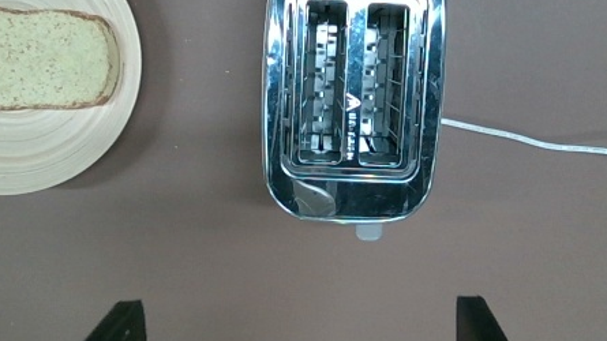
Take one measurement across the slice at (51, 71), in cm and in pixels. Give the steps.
Actual size ≈ 11.1 cm
Opposite edges: (51, 10), (51, 108)
Size in the image = 108 - 10 = 98 px
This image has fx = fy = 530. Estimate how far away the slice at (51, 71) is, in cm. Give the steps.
Depth = focal length × actual size / size in the image = 530 × 11.1 / 98 = 60.0 cm
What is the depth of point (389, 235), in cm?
65.5
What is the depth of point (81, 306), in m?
0.658
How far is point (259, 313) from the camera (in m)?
0.663
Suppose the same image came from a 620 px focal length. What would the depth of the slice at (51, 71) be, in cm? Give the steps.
Depth = focal length × actual size / size in the image = 620 × 11.1 / 98 = 70.2 cm
